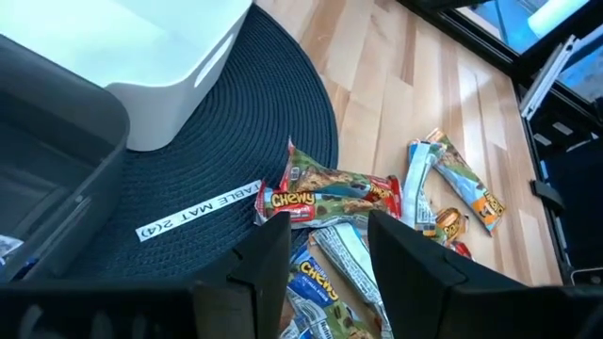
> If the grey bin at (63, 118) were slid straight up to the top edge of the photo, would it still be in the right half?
no
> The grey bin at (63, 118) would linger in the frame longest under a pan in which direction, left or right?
left
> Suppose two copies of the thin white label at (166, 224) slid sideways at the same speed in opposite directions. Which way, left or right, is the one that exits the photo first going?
left
